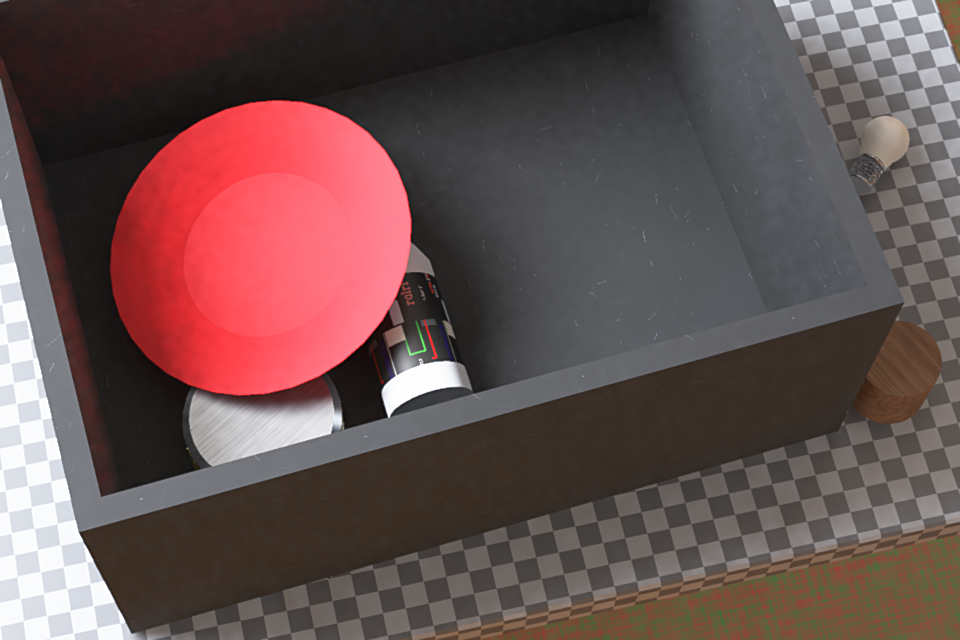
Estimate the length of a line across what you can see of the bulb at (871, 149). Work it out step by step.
Actual size: about 2.2 cm
Endpoints: (861, 140), (889, 165)
Size in pixels = sqrt((889 - 861)^2 + (165 - 140)^2) = 38 px
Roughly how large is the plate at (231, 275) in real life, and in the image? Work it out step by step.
Actual size: about 16.9 cm
Endpoints: (149, 358), (371, 137)
Size in pixels = sqrt((371 - 149)^2 + (358 - 137)^2) = 313 px
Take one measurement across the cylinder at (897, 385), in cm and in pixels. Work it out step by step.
Actual size: about 5.7 cm
Endpoints: (878, 422), (925, 331)
Size in pixels = sqrt((925 - 878)^2 + (422 - 331)^2) = 102 px
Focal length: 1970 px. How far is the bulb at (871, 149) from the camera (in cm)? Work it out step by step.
Depth = focal length * actual size / size in pixels = 1970 * 2.2 / 38 = 114.1 cm
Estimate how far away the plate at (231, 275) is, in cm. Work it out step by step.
Depth = focal length * actual size / size in pixels = 1970 * 16.9 / 313 = 106.4 cm
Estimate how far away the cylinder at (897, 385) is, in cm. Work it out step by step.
Depth = focal length * actual size / size in pixels = 1970 * 5.7 / 102 = 110.1 cm
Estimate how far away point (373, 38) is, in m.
1.133
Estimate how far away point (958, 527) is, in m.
1.086
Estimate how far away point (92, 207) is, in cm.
113.9
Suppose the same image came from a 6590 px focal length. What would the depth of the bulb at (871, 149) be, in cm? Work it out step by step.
Depth = focal length * actual size / size in pixels = 6590 * 2.2 / 38 = 381.5 cm
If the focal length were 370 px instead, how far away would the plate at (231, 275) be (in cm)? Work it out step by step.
Depth = focal length * actual size / size in pixels = 370 * 16.9 / 313 = 20.0 cm
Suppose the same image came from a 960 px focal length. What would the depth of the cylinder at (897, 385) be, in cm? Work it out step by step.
Depth = focal length * actual size / size in pixels = 960 * 5.7 / 102 = 53.6 cm
